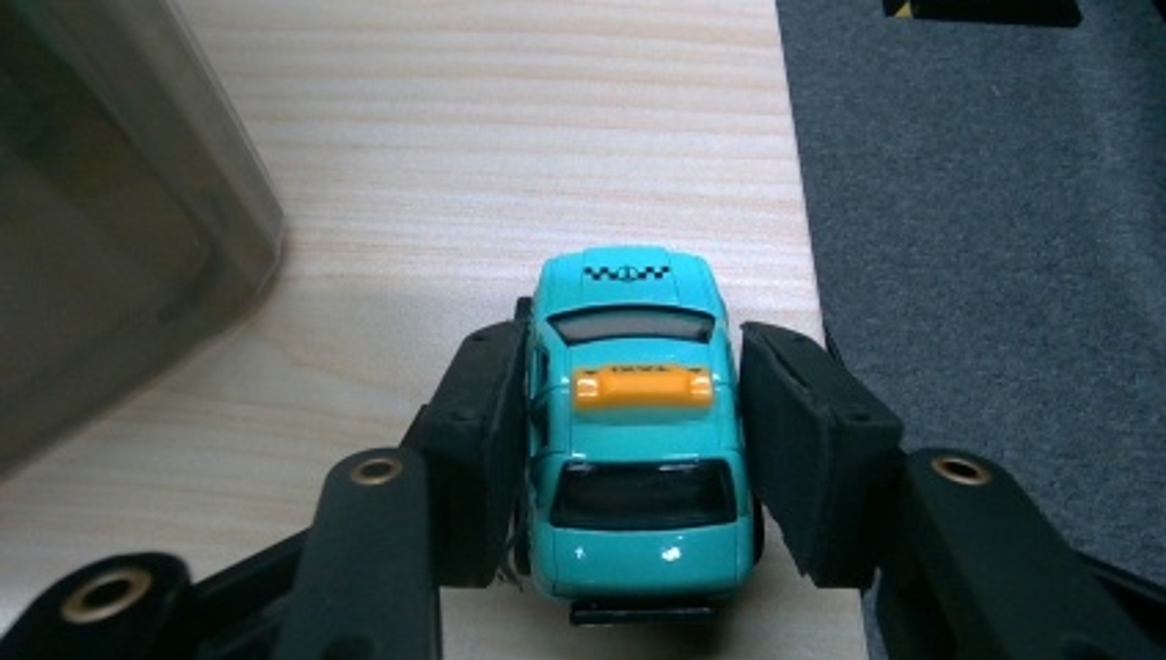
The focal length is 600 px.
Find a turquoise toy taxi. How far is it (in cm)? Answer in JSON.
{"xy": [636, 515], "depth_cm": 8.1}
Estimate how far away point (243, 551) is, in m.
0.11
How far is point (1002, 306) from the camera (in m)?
0.85
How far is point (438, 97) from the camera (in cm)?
15.7
